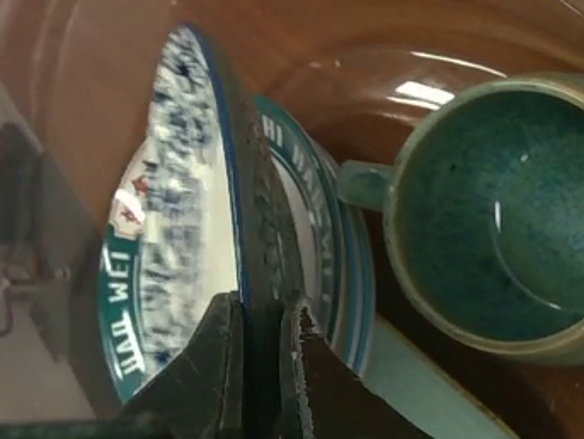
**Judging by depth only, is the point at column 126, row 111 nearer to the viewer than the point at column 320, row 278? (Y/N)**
N

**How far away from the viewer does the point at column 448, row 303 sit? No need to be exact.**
0.25 metres

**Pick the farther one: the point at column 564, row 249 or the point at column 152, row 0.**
The point at column 152, row 0

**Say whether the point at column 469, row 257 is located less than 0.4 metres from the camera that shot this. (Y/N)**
Y

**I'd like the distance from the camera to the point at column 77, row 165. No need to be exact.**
0.39 metres

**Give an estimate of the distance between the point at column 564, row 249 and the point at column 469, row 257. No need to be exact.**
0.04 metres

